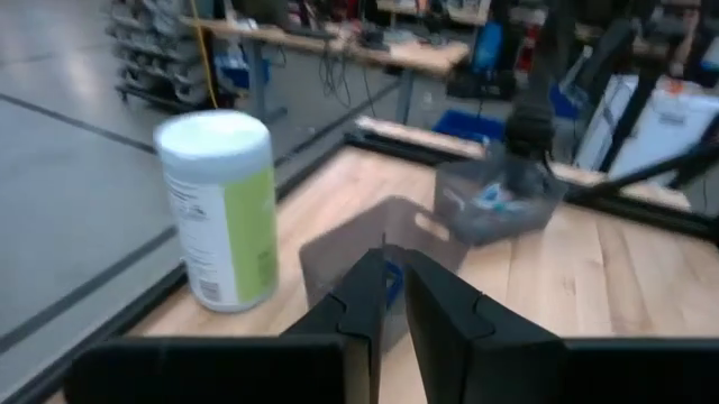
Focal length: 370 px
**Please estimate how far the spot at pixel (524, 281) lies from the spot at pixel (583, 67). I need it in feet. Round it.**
1 ft.

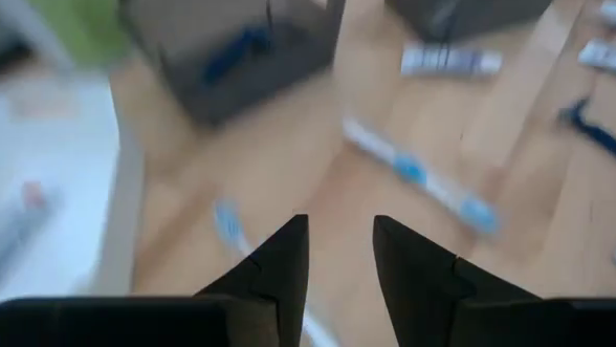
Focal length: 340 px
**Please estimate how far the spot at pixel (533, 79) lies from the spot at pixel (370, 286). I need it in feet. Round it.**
1 ft.

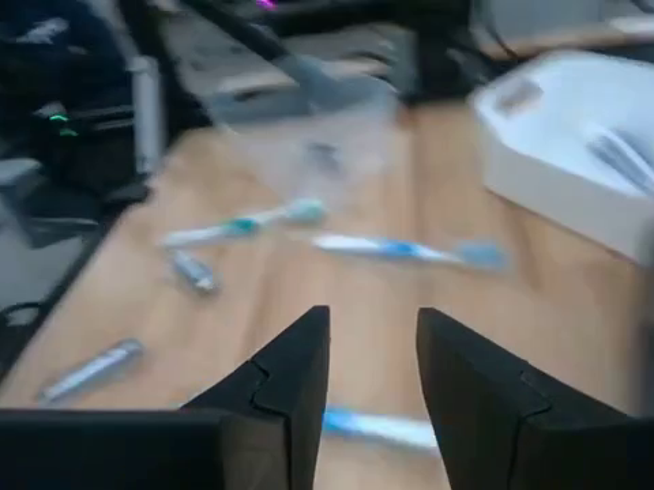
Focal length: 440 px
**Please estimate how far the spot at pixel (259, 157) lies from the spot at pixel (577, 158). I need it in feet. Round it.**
1 ft.

